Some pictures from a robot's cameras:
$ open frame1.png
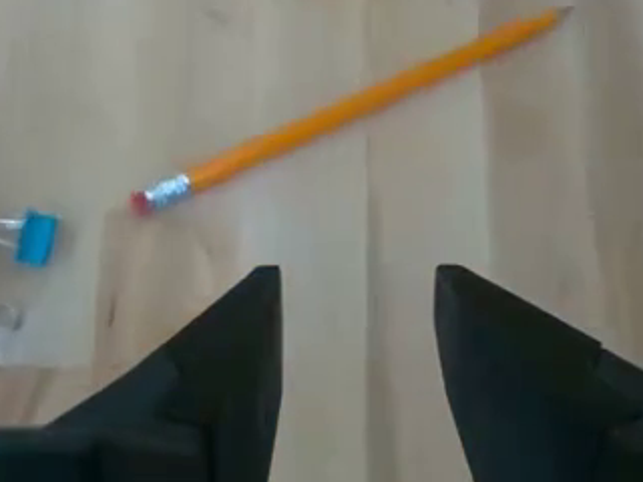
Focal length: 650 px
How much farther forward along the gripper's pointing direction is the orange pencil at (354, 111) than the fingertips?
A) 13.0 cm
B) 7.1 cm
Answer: A
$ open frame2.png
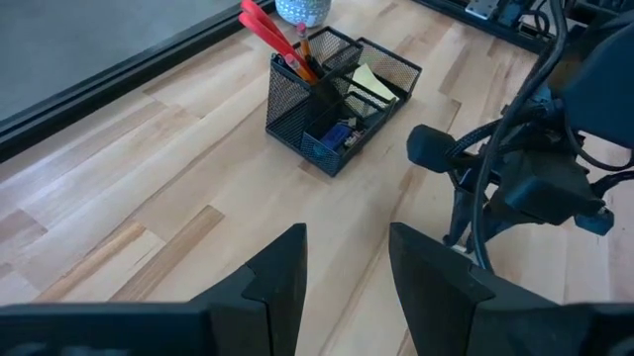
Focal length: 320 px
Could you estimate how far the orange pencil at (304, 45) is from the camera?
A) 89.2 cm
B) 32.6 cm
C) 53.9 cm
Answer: B
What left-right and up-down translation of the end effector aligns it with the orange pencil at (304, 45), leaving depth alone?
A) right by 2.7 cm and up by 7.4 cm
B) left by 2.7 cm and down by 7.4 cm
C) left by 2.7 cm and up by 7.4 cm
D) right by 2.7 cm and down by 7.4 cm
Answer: C
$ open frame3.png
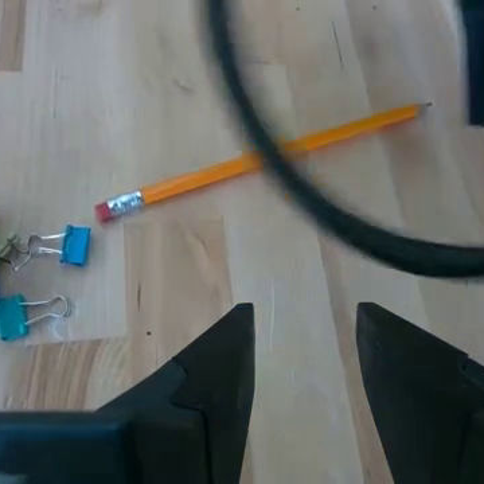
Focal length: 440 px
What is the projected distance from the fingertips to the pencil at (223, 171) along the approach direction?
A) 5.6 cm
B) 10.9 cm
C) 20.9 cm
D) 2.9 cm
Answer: B
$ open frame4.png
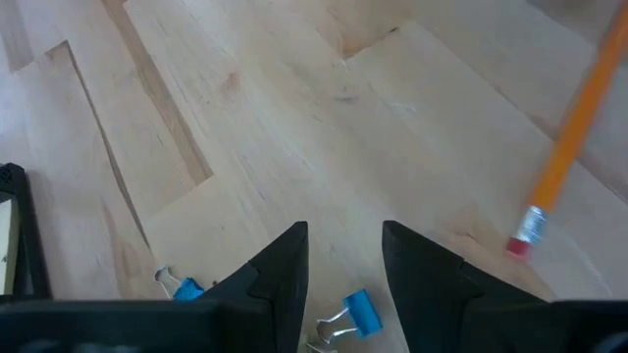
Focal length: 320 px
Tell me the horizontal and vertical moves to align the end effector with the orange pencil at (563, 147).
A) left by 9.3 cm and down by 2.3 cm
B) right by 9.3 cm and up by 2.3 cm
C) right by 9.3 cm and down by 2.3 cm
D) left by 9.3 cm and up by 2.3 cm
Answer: B
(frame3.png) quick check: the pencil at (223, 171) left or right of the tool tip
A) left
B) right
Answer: A
